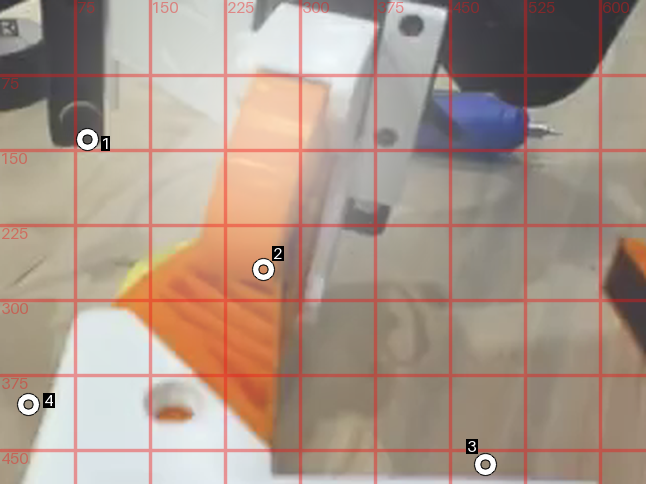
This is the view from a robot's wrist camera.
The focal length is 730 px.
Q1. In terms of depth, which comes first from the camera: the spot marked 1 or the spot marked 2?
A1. The spot marked 2 sits closer.

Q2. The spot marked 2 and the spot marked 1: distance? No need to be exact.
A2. About 9 inches apart.

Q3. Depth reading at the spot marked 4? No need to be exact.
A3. The camera is 14 inches from the spot marked 4.

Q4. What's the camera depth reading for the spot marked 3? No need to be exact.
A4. Close to 14 inches.

